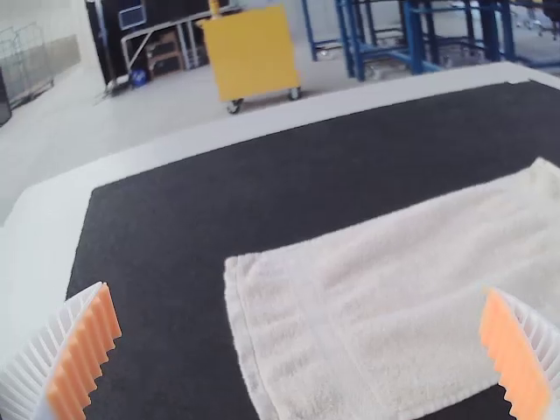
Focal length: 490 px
Query: I want the one farther from the camera, point (171, 66) or point (278, 272). Format: JSON
Result: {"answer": "point (171, 66)"}
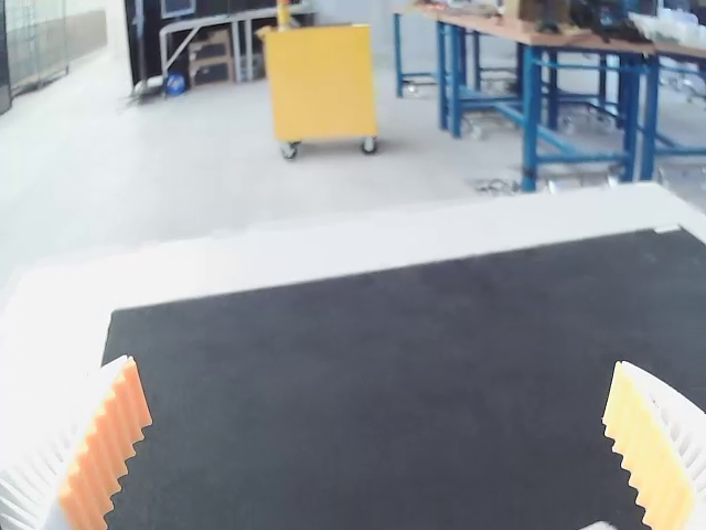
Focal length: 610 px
Query: I want the one farther from the camera, point (223, 80) or point (323, 74). Format: JSON
Result: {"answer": "point (223, 80)"}
